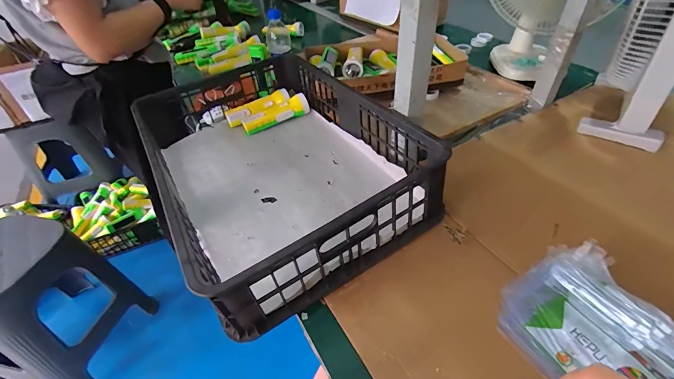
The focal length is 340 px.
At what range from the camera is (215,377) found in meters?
1.220

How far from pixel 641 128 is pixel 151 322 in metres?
1.578

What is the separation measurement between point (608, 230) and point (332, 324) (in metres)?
0.466

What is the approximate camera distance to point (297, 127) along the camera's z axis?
86.7cm

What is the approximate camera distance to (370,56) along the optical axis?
1.004 m

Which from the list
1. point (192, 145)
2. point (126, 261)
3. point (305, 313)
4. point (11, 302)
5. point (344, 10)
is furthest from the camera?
point (126, 261)

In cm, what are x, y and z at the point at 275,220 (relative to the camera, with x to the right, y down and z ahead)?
(-11.1, 5.6, 61.6)

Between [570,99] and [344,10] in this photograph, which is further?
[344,10]

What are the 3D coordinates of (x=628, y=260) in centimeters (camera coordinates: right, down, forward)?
(43.0, 10.4, 50.4)

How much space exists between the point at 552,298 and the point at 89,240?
1.757 metres

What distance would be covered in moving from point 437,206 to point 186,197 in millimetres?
485

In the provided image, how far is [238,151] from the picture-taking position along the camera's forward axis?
793 mm

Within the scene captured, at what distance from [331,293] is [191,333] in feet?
3.226

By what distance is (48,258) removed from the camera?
3.263ft

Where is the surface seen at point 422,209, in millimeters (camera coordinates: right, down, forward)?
(135, 31, 537)

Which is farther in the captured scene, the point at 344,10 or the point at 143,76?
the point at 344,10

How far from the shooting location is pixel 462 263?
0.532 m

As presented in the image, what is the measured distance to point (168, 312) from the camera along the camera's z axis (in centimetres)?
132.8

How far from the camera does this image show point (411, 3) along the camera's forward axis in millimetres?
469

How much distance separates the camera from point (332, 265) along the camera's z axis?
506 millimetres

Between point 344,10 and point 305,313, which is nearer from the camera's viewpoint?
point 305,313

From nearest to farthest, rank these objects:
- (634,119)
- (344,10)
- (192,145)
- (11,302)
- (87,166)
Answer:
(634,119)
(192,145)
(11,302)
(344,10)
(87,166)

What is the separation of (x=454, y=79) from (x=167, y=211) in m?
0.770
